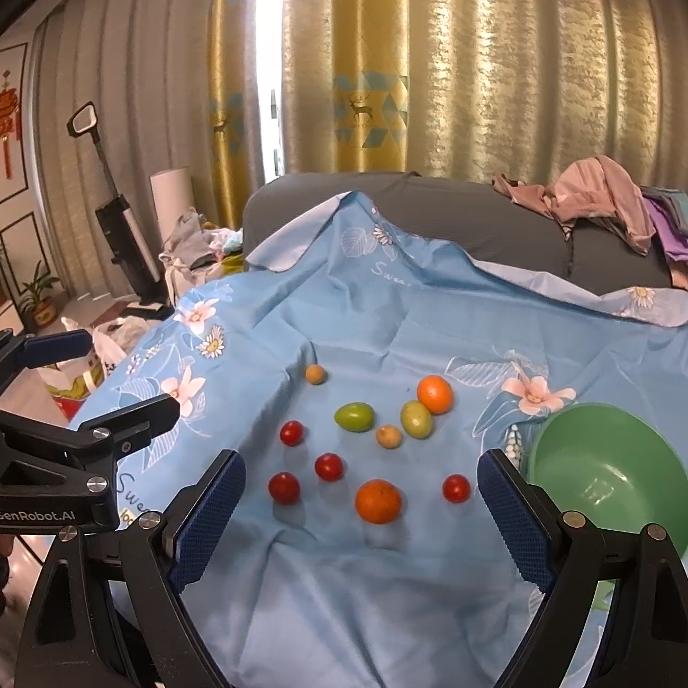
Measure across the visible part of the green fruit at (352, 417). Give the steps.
Real size: about 4.5 cm
Opposite edges: (334, 417), (374, 417)
Size in the image = 374 - 334 = 40 px
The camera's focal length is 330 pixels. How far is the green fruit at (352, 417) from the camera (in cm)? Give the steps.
Distance = focal length * real size / size in the image = 330 * 4.5 / 40 = 37.1 cm
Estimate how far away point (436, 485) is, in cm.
30.9
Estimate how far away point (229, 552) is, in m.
0.226
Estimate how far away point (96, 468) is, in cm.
7.8
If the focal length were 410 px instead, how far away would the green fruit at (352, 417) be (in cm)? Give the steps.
Distance = focal length * real size / size in the image = 410 * 4.5 / 40 = 46.1 cm
